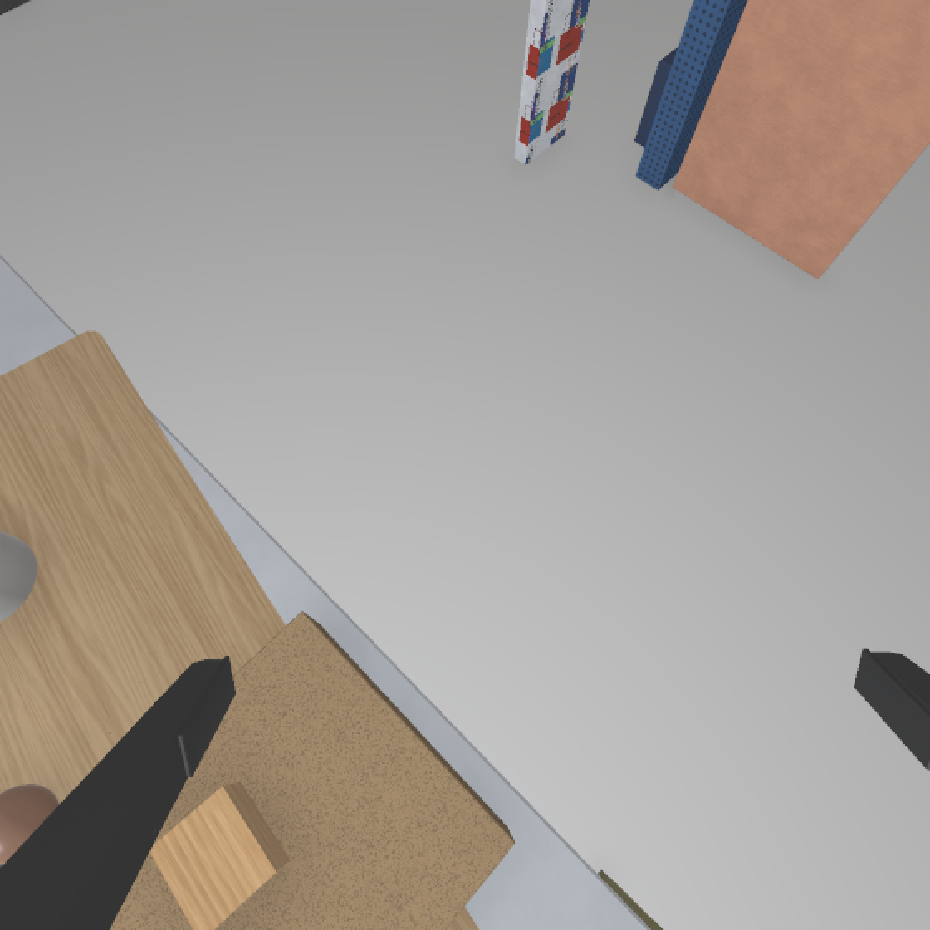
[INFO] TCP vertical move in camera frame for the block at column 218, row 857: down
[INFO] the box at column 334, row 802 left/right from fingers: left 87 millimeters
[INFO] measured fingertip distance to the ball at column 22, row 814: 427 millimeters
